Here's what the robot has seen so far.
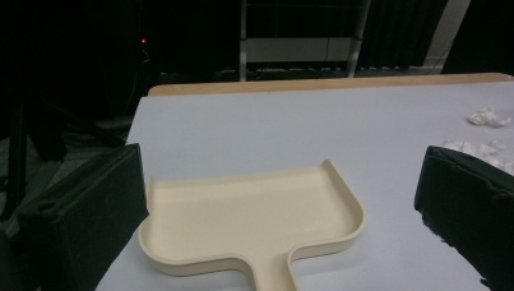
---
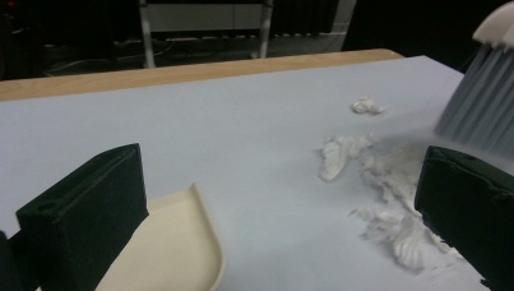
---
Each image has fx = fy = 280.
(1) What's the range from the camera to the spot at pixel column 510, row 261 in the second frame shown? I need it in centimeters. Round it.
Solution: The spot at pixel column 510, row 261 in the second frame shown sits about 6 cm away.
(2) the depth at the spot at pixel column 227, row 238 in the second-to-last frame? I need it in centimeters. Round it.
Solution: 22 cm or so.
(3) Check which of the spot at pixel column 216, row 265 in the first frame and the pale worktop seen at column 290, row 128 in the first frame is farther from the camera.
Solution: The pale worktop seen at column 290, row 128 in the first frame, by depth.
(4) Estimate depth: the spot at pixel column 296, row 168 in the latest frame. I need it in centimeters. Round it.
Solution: The spot at pixel column 296, row 168 in the latest frame sits about 29 cm away.
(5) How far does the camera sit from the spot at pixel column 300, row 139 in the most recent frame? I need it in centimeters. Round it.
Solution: 33 cm or so.
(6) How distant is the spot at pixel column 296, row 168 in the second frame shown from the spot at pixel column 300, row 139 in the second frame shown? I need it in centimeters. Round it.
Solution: 5 cm
